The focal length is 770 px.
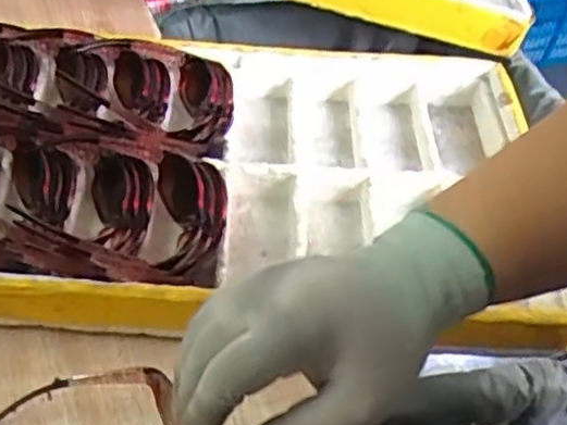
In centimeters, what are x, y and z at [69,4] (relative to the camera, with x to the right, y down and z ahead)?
(-27.9, -26.9, 98.8)

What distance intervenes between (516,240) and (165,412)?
0.931 ft

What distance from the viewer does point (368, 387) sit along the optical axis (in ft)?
1.15

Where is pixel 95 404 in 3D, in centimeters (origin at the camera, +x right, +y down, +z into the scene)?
(-14.3, 14.6, 56.6)

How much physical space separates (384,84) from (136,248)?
0.37m

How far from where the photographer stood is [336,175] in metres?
0.75

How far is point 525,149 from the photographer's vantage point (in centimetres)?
43.6

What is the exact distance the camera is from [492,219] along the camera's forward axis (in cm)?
43.1

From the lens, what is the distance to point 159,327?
0.59 m

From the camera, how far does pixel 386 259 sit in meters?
0.39

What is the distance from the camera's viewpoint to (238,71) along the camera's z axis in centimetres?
85.2

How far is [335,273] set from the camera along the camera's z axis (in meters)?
0.38

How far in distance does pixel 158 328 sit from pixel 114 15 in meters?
0.54

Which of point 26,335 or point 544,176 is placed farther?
point 26,335

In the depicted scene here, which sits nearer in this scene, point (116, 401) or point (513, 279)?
point (513, 279)

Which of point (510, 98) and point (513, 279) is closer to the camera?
point (513, 279)

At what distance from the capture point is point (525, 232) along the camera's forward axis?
431 millimetres

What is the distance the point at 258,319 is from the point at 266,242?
0.34m

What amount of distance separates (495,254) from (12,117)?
0.45 meters

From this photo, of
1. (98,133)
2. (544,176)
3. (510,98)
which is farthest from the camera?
(510,98)

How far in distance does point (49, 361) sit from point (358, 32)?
0.75m

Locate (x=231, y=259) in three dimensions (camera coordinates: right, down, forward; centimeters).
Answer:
(-4.6, 4.1, 66.3)

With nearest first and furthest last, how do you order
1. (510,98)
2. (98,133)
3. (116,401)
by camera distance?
(116,401), (98,133), (510,98)
